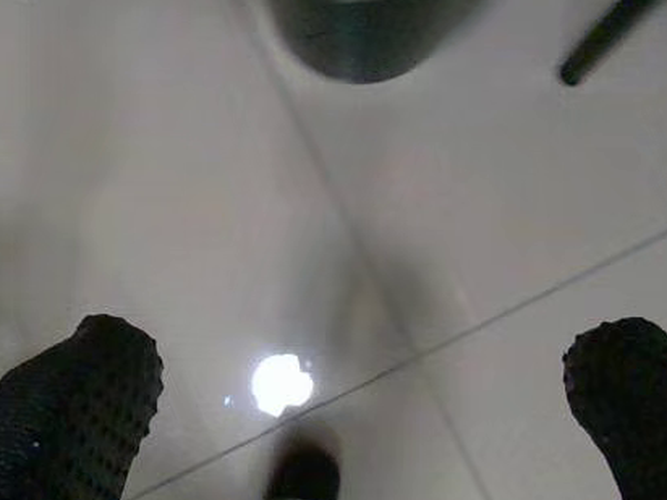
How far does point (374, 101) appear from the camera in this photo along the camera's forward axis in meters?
0.663

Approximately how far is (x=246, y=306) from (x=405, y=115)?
0.249 m

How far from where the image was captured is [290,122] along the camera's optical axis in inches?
26.05

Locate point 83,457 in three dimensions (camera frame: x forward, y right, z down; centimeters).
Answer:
(7.3, -2.9, 2.4)

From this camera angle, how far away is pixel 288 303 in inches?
25.32

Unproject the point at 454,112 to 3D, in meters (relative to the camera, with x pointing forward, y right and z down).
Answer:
(0.661, 0.120, -0.137)

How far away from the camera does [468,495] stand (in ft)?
2.028

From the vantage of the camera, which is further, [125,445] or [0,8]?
[0,8]

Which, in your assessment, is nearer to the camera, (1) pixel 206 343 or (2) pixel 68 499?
(2) pixel 68 499

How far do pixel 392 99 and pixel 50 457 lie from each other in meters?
0.628

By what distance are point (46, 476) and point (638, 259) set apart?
66.5cm

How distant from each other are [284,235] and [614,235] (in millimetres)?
327

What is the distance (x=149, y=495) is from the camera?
618 mm

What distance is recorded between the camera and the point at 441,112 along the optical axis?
661mm

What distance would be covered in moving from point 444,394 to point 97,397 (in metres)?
0.583

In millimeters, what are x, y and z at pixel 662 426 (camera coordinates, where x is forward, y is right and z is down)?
(79, 41, 22)

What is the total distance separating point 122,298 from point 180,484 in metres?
0.192

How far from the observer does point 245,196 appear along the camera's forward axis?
2.146 feet

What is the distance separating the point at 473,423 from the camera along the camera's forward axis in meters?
0.628

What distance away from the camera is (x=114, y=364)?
0.085 metres
